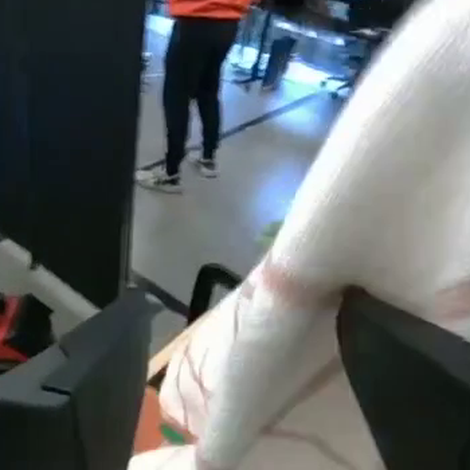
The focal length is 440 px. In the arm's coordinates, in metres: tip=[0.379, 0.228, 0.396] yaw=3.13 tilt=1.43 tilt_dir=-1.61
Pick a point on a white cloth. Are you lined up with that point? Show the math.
White cloth: pixel (467, 163)
Where the gripper would land if lowered vertically: (243, 309)
Gap right in the image ~ 0.038 m
Gap up in the image ~ -0.003 m
Image right, in the arm's axes = (cos(yaw), sin(yaw)) = (cos(3.13), sin(3.13)) = (-1.000, 0.012)
Image up, in the arm's axes = (-sin(yaw), cos(yaw)) = (-0.012, -1.000)
Move = gap right * image right + gap up * image up = 0.038 * (-1.000, 0.012) + (-0.003) * (-0.012, -1.000) = (-0.038, 0.003) m
Target = tip + move = (0.379, 0.228) + (-0.038, 0.003) = (0.341, 0.231) m
Length of the move = sqrt((-0.038)**2 + 0.003**2) = 0.038 m
Lined up (within 0.02 m)? 0.038 >= 0.02, so no
